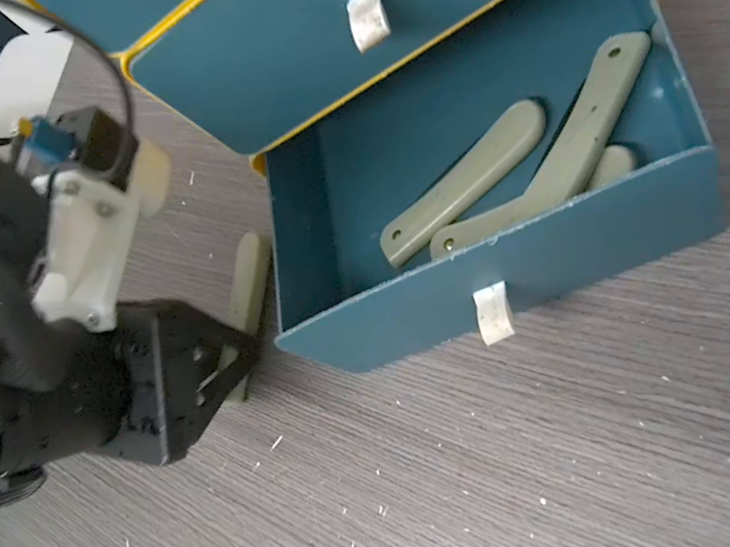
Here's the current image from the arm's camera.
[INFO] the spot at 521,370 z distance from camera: 293mm
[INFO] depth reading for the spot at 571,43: 327mm
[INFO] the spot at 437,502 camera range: 295mm
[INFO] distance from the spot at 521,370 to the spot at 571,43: 152mm
